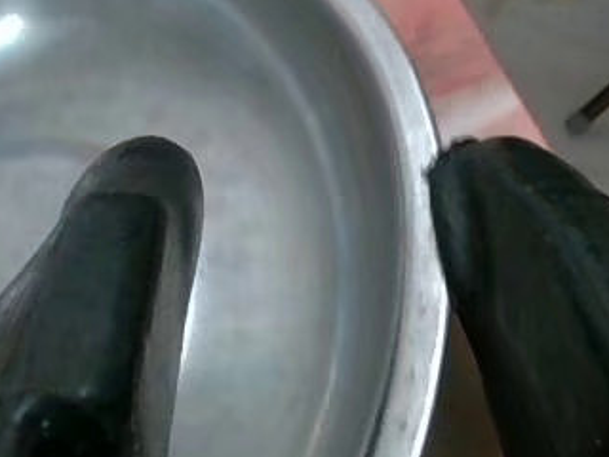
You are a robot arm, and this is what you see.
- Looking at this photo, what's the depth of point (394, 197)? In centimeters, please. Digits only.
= 10.9
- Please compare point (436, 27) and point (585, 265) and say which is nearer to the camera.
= point (585, 265)
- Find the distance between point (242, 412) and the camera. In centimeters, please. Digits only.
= 12.5
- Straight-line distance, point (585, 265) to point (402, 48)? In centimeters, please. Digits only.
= 6.5
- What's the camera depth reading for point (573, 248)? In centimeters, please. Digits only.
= 7.0
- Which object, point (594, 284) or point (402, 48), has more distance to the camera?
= point (402, 48)
